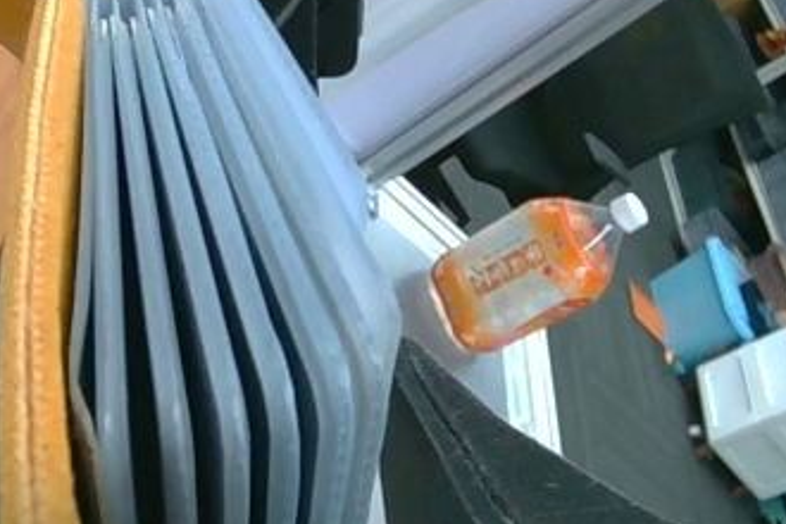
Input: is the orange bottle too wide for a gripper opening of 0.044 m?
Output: Yep.
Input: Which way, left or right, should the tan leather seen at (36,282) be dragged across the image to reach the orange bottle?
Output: Right.
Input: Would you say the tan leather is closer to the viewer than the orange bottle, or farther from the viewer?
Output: Closer.
